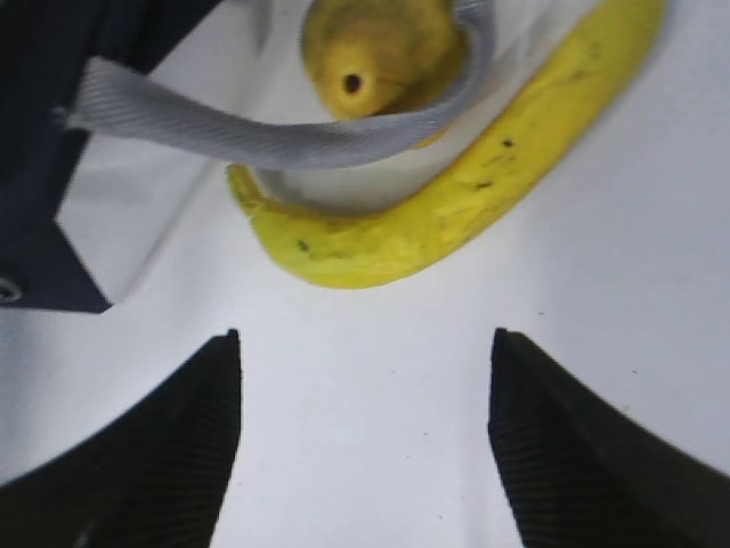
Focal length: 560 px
The point at column 560, row 166 sits 26.5 centimeters from the camera.
The distance from the camera to the point at column 208, row 226 is 33.0 centimeters.
Looking through the camera, the point at column 353, row 386 is about 31.3 centimeters away.
